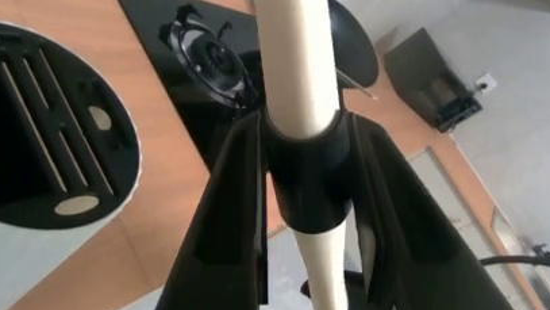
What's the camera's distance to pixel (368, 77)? 1.032 metres
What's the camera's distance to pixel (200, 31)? 0.846 metres
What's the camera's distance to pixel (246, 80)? 0.913 metres
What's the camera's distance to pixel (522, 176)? 1.573 metres
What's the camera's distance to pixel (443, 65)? 1.447 metres
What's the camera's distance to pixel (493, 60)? 1.613 metres
